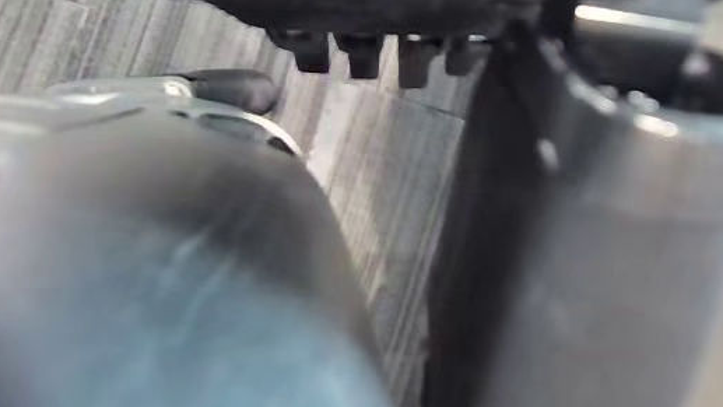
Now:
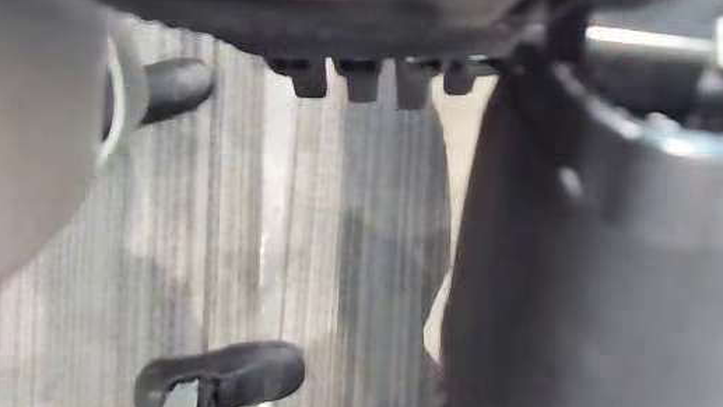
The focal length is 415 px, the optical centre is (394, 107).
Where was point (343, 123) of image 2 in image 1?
[374, 178]
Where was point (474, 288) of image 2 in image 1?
on the gripper
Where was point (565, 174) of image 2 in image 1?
on the gripper
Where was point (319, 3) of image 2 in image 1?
on the gripper
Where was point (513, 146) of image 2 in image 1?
on the gripper
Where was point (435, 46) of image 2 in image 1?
on the gripper
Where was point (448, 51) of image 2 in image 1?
on the gripper
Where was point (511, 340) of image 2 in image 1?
on the gripper
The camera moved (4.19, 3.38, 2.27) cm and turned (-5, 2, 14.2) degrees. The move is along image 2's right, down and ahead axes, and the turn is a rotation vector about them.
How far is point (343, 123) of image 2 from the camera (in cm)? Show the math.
Match in image 1: (374, 178)
Lens distortion: small
Corrected for the turn = (374, 178) rotated by (5, -2, -14.2) degrees = (373, 146)
Disparity in x = 373 − 343 = 30 px
Pixels from centre = 373 − 394 = -21 px
Depth = (focal length × move right − pixels from centre × move ahead) ÷ disparity = (415 × 4.19 − (-21) × 2.27) ÷ 30 = (1738.85 − (-47.67)) ÷ 30 = 1786.52 ÷ 30 = 59.6 cm
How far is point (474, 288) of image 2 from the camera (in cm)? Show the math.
Match in image 1: it moves with the camera, so can't triangulate
Estimated depth ≈ 6.8 cm
